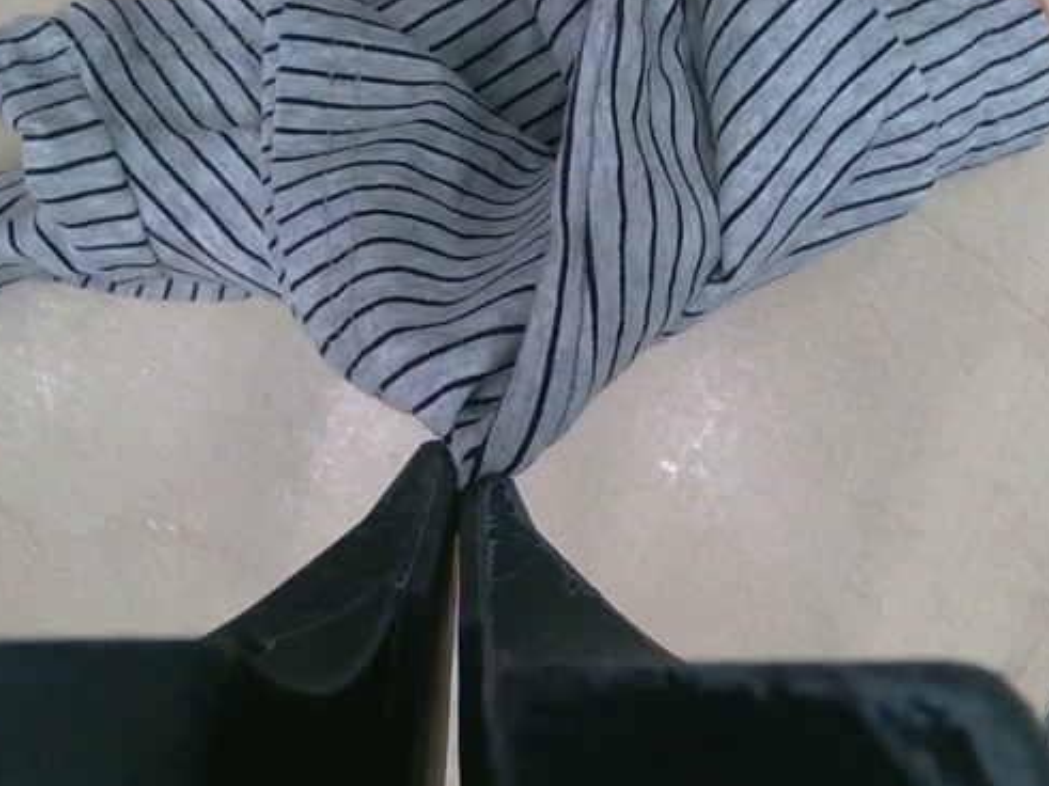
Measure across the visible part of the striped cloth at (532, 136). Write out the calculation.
Physical span ≈ 22.2 cm
Opposite edges: (20, 136), (1041, 136)
Span in pixels = 1041 - 20 = 1021 px
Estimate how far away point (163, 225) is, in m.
0.194
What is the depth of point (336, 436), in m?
0.239
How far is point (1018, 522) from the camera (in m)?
0.255
